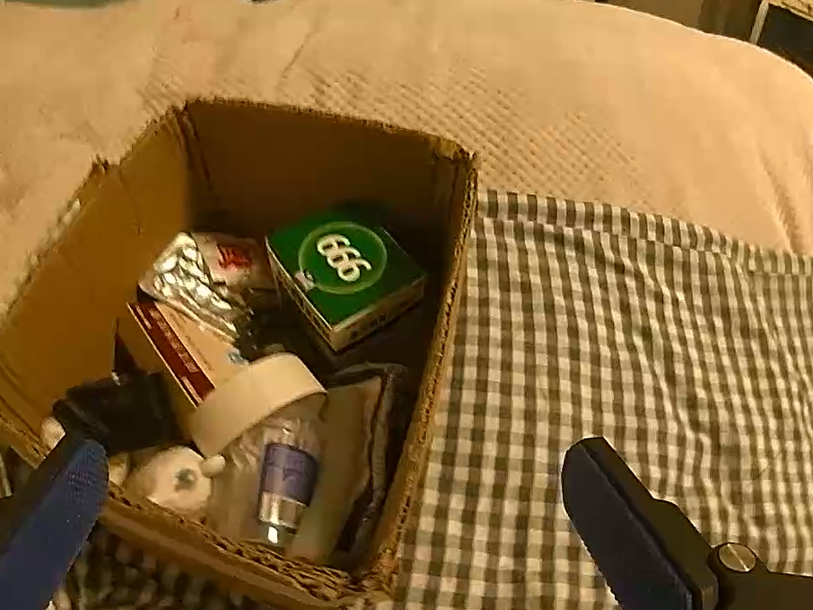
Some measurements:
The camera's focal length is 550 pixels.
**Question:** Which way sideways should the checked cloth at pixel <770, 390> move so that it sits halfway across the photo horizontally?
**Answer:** Left.

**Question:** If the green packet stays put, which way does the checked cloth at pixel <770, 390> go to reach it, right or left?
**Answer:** Left.

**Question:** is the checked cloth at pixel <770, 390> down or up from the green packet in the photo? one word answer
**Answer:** Down.

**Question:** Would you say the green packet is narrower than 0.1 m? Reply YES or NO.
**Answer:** YES.

